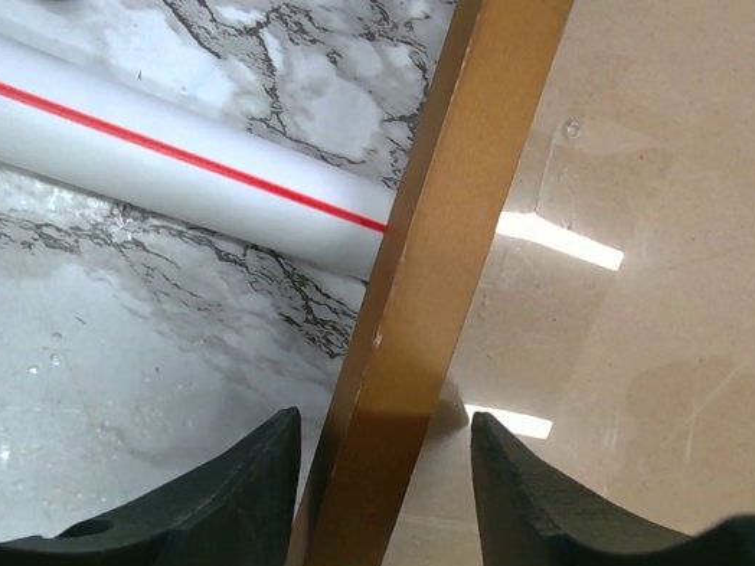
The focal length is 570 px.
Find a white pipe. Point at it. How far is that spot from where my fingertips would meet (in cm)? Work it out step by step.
Where the fingertips would meet: at (385, 424), depth ≈ 14.9 cm
White pipe: at (23, 108), depth ≈ 11.2 cm
Forward = object depth − fingertip depth = 11.2 − 14.9 = -3.7 cm
Right of the fingertips ≈ -7.1 cm
Down from the fingertips ≈ -6.8 cm
Straight-line distance = √(forward² + right² + down²) = √((-3.7)² + (-7.1)² + (-6.8)²) = 10.5 cm
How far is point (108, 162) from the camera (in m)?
0.121
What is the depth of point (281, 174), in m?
0.131
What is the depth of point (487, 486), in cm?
11.3
